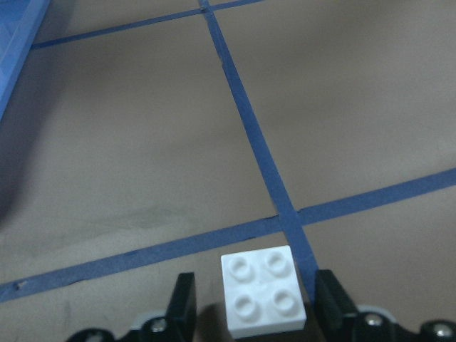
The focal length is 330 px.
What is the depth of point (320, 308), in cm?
14.7
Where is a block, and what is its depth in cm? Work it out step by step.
Location: (263, 298)
Edge pixels: (224, 297), (298, 286)
Apparent size = √((298 - 224)² + (297 - 286)²) = 75 px
Actual size ≈ 3.1 cm
Depth = focal length · actual size / apparent size = 330 · 3.1 / 75 = 13.6 cm
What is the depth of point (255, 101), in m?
0.24
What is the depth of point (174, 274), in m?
0.17
